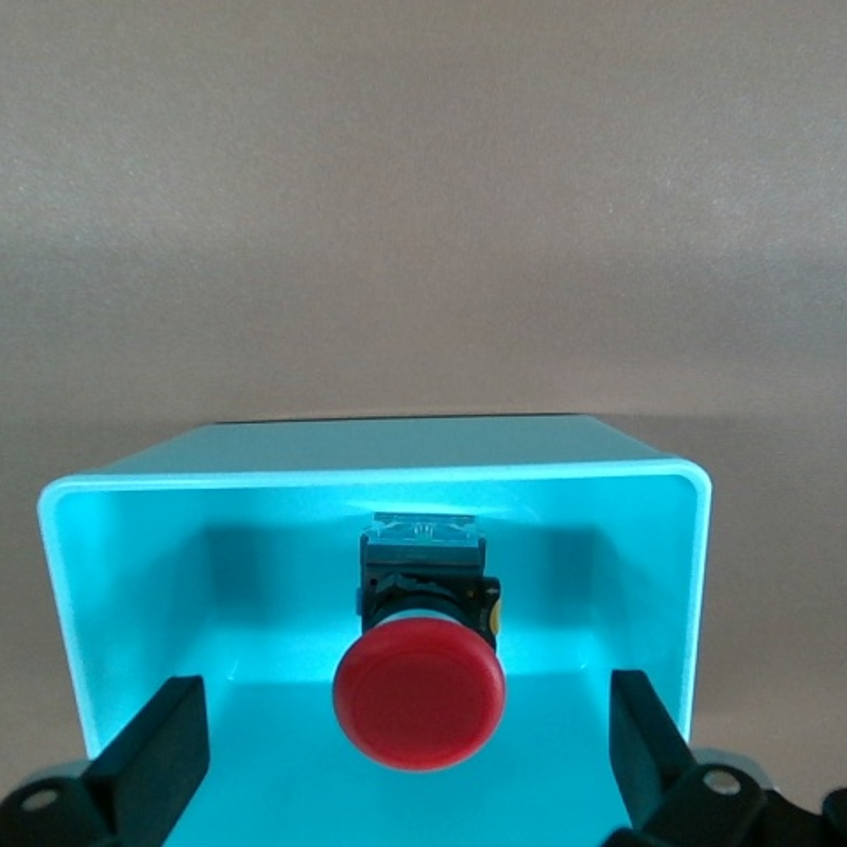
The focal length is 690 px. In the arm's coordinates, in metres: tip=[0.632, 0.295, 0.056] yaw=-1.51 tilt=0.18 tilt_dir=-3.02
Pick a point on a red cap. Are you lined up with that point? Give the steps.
Red cap: at (420, 683)
Going straight down, the gripper lands at: (412, 689)
Error right in the image ≈ 0.003 m
Error up in the image ≈ 0.012 m
Image right, in the arm's axes = (cos(yaw), sin(yaw)) = (cos(-1.51), sin(-1.51)) = (0.061, -0.998)
Image up, in the arm's axes = (-sin(yaw), cos(yaw)) = (0.998, 0.061)
Move = error right × image right + error up × image up = 0.003 × (0.061, -0.998) + 0.012 × (0.998, 0.061) = (0.012, -0.002) m
Goal = tip + move = (0.632, 0.295) + (0.012, -0.002) = (0.644, 0.293) m
Length of the move = √(0.012² + (-0.002)²) = 0.012 m
Lined up (within 0.02 m)? 0.012 < 0.02, so yes
